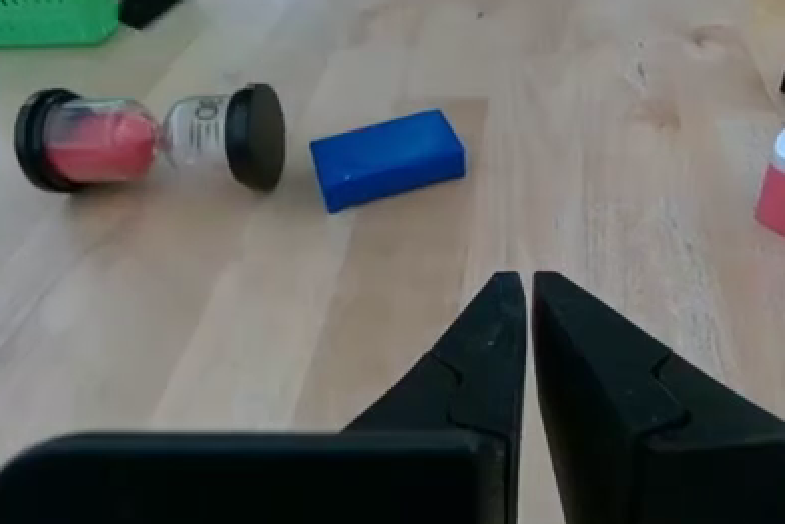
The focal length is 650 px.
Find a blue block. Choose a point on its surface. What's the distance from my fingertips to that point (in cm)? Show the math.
Where the fingertips would meet: pixel (521, 292), depth ≈ 11.0 cm
Blue block: pixel (378, 161), depth ≈ 27.3 cm
Forward = object depth - fingertip depth = 27.3 - 11.0 = 16.3 cm
Right of the fingertips ≈ -4.5 cm
Down from the fingertips ≈ -2.6 cm
Total distance = √(forward² + right² + down²) = √(16.3² + (-4.5)² + (-2.6)²) = 17.1 cm
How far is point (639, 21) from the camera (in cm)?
38.8
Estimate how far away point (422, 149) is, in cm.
27.8
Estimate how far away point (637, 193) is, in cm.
27.2
